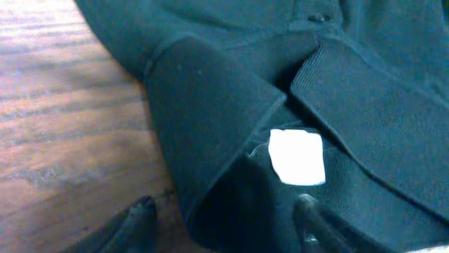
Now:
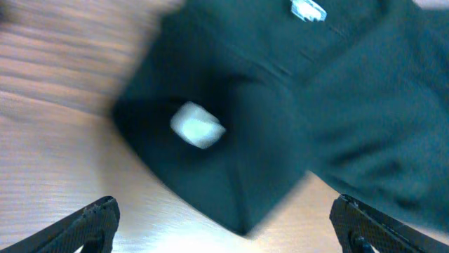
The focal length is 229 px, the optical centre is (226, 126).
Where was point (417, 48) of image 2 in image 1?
out of view
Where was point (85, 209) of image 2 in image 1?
on the gripper
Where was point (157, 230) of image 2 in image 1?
out of view
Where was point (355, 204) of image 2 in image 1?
on the gripper
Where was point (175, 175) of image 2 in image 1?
out of view
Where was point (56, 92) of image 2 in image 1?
out of view
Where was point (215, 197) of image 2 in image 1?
out of view
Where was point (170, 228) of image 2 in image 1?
out of view
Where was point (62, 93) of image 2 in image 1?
out of view
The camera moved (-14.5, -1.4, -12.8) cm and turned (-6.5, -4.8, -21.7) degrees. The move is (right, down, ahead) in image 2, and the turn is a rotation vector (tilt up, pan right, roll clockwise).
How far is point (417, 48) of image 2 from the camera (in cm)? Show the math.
Same point in image 1: out of view, so can't triangulate
Depth ≈ 29.6 cm
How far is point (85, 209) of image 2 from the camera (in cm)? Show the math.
Same point in image 1: it moves with the camera, so can't triangulate
Depth ≈ 7.7 cm
